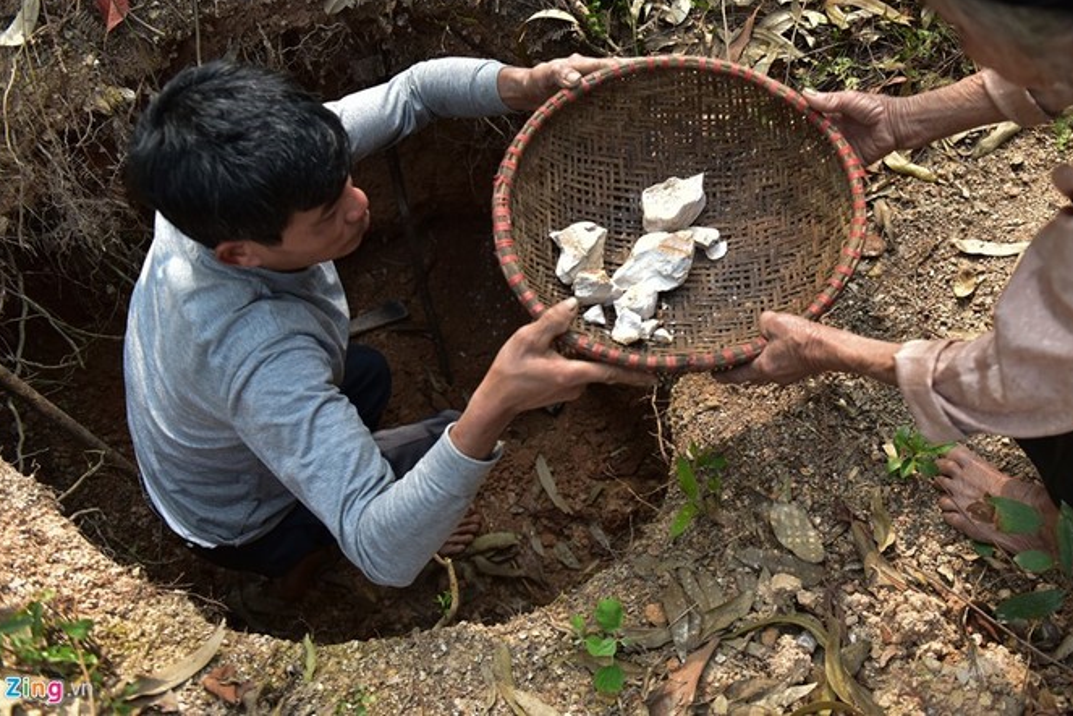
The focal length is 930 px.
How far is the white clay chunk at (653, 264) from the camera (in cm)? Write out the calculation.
Edges: (612, 275), (688, 275)
Physical size ≈ 16.7 cm
Size in the image = 688 − 612 = 76 px
Distance = focal length × physical size ÷ size in the image = 930 × 16.7 ÷ 76 = 204.4 cm
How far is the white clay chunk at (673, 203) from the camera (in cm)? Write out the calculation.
Edges: (640, 202), (706, 202)
Physical size ≈ 15.1 cm
Size in the image = 706 − 640 = 66 px
Distance = focal length × physical size ÷ size in the image = 930 × 15.1 ÷ 66 = 212.8 cm
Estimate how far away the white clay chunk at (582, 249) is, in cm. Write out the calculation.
Edges: (571, 223), (571, 284)
Physical size ≈ 13.4 cm
Size in the image = 284 − 223 = 61 px
Distance = focal length × physical size ÷ size in the image = 930 × 13.4 ÷ 61 = 204.3 cm
